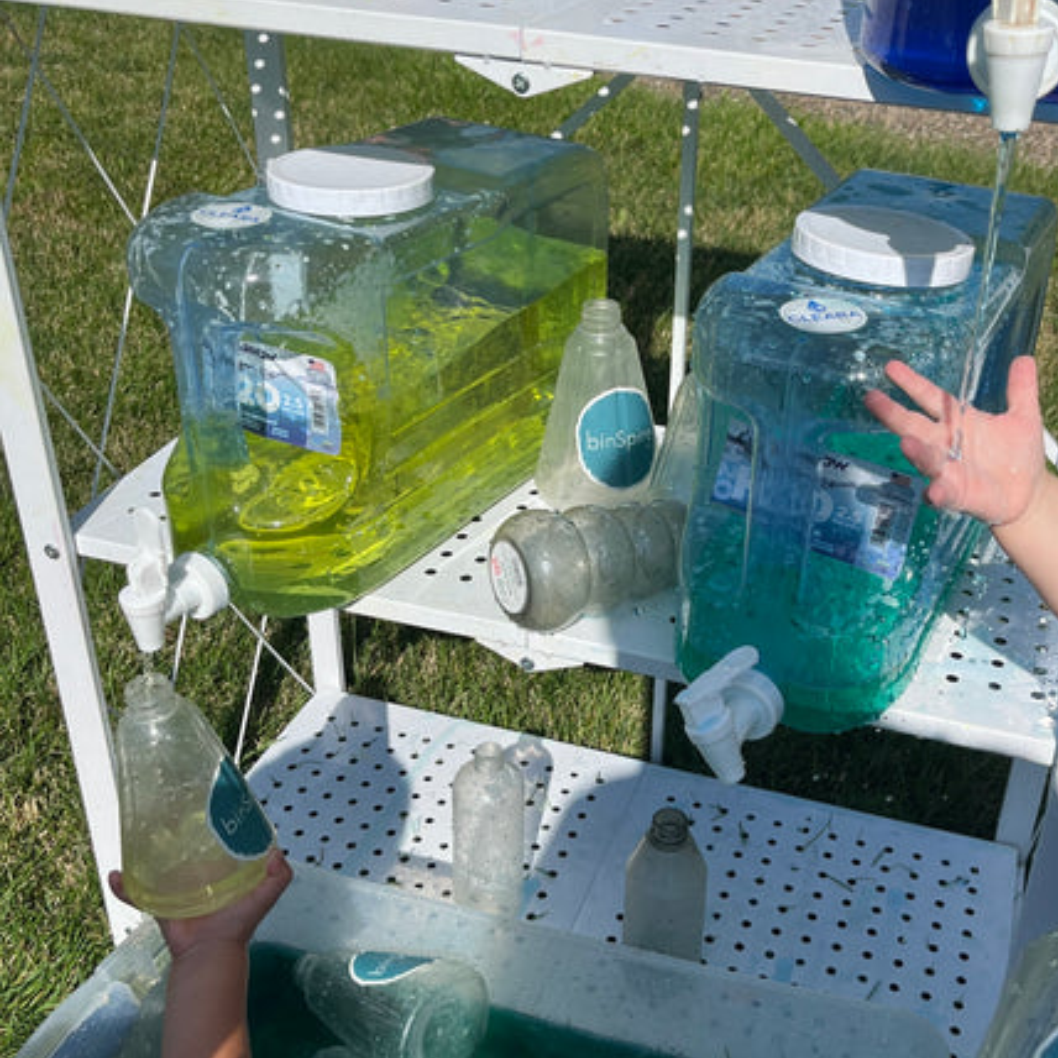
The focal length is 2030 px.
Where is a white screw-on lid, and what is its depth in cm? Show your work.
Position in the image: (881, 245)
Edges: (792, 233), (972, 260)
Size in the image = sqrt((972 - 792)**2 + (260 - 233)**2) = 182 px
Real size ~ 10.4 cm
Depth = focal length * real size / size in the image = 2030 * 10.4 / 182 = 116.0 cm
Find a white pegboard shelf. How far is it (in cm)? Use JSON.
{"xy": [945, 698], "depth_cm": 120.0}
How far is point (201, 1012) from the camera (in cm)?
112.7
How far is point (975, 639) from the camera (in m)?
1.26
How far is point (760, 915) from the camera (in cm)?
151.7
